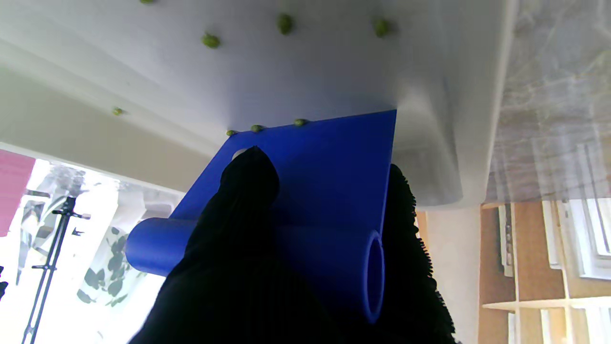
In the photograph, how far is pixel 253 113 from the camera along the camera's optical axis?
0.157 m

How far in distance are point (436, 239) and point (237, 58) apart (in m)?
0.330

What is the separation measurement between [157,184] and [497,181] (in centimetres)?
29.5

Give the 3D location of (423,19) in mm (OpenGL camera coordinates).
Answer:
(40, 49, -82)

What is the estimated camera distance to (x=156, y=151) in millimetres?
203

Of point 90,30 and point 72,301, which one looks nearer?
point 90,30

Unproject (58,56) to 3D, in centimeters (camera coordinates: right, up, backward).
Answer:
(-11.7, 5.8, -12.5)

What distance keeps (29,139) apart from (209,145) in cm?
10.7

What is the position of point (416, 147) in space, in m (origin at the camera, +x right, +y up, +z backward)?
(0.077, 0.018, -0.170)

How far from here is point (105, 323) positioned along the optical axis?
928 mm

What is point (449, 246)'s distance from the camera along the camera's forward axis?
0.320 m

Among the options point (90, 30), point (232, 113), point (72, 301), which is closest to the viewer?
point (90, 30)

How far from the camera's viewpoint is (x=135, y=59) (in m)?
0.122

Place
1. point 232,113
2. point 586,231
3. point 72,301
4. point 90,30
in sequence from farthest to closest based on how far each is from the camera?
point 72,301, point 586,231, point 232,113, point 90,30

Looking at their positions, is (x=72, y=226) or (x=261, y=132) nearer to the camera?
(x=261, y=132)

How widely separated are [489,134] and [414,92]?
53 millimetres

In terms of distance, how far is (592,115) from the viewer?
12.8 centimetres

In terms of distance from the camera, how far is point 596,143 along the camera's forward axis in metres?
0.153

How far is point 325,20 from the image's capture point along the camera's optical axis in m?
0.089

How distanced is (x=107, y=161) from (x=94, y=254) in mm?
1169

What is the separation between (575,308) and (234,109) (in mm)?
323

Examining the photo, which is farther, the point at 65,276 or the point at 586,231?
the point at 65,276

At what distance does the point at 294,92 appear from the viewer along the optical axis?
5.18 inches
